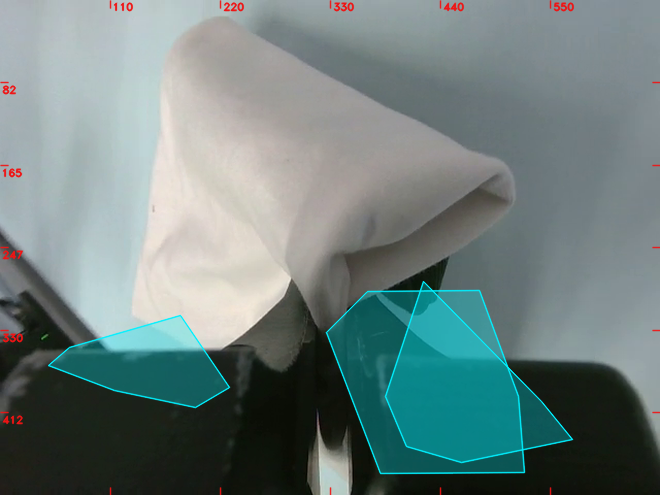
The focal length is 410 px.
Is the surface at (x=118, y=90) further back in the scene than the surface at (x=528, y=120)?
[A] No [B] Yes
B
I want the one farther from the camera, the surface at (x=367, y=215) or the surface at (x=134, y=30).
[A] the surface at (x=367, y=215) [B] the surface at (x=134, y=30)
B
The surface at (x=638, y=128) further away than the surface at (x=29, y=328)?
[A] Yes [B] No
B
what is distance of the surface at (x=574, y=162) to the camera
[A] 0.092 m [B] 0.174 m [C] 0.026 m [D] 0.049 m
B
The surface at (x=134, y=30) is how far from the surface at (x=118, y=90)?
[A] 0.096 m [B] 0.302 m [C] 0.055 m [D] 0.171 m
C
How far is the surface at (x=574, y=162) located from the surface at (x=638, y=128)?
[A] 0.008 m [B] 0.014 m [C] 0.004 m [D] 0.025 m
D
